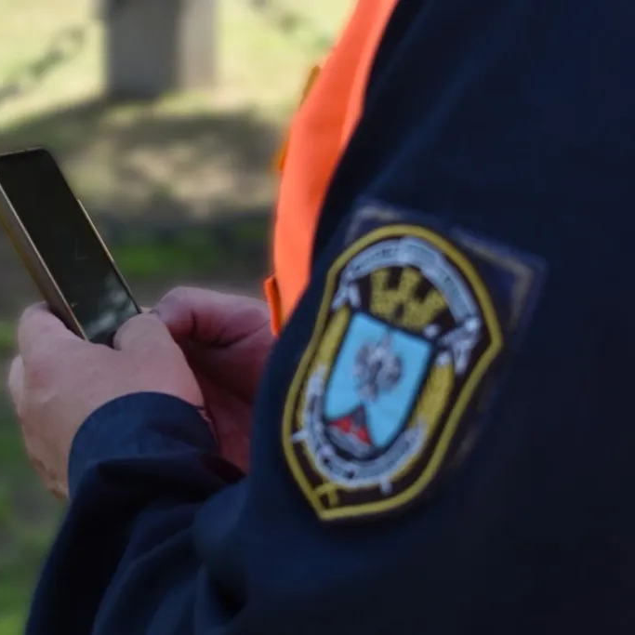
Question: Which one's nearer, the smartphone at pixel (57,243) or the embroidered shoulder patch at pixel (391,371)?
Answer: The embroidered shoulder patch

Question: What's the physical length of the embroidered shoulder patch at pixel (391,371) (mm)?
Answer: 112 millimeters

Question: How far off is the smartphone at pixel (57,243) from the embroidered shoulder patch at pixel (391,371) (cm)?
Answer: 32.6 centimeters

